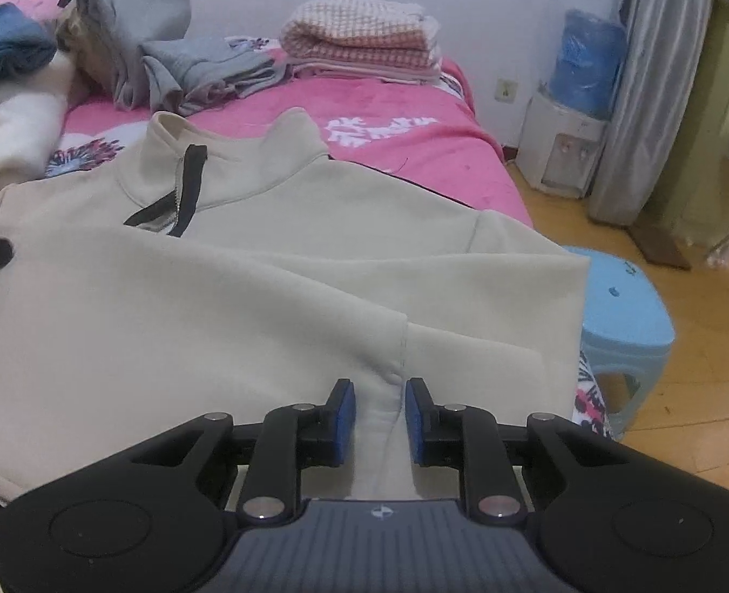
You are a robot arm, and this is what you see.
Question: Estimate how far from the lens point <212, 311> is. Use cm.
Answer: approx. 17.7 centimeters

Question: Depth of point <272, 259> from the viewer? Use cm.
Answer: approx. 20.4 centimeters

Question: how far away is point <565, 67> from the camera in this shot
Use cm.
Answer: approx. 121.3 centimeters

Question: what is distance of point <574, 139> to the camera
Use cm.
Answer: approx. 132.8 centimeters

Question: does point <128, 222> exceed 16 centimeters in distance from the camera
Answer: yes

